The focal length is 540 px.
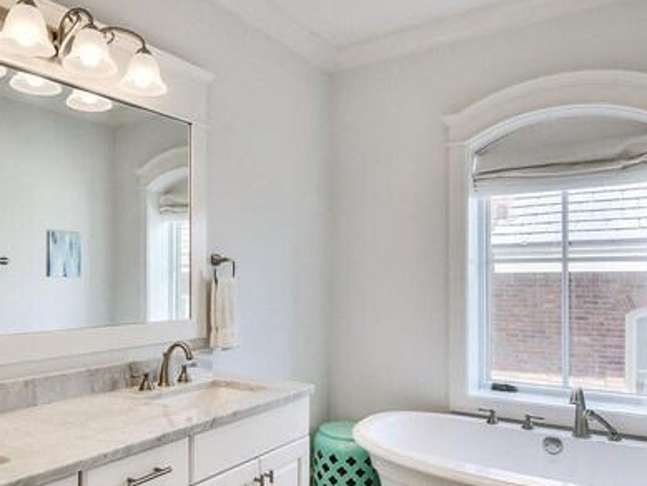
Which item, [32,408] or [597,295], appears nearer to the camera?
[32,408]

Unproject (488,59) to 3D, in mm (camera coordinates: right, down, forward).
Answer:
(905, -1030, 3232)

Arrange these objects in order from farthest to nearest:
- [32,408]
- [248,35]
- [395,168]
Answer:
1. [395,168]
2. [248,35]
3. [32,408]

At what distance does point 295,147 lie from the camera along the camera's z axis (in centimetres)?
327

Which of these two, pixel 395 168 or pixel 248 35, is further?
pixel 395 168

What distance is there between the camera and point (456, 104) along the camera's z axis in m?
3.30

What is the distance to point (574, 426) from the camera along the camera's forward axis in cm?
285

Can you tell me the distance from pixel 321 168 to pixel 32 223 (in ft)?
6.79

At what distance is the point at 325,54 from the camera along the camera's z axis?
3.51 m

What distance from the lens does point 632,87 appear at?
2876mm

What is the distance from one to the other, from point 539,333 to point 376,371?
0.95 metres

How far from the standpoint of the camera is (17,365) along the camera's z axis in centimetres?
168

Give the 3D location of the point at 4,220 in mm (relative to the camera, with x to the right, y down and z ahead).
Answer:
(-1081, -77, 1704)

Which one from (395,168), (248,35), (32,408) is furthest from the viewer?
(395,168)

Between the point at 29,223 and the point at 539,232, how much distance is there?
2687mm

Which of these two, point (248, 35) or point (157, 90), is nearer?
point (157, 90)

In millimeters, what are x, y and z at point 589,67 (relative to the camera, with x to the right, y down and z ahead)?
(1331, -887, 2990)

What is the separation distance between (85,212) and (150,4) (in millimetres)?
972

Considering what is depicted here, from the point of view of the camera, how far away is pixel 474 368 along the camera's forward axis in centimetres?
325

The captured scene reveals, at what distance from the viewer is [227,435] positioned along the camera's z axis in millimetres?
1747

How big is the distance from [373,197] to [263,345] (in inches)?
47.7

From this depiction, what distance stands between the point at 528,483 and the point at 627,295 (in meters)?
1.35

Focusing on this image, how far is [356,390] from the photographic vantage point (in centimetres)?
349
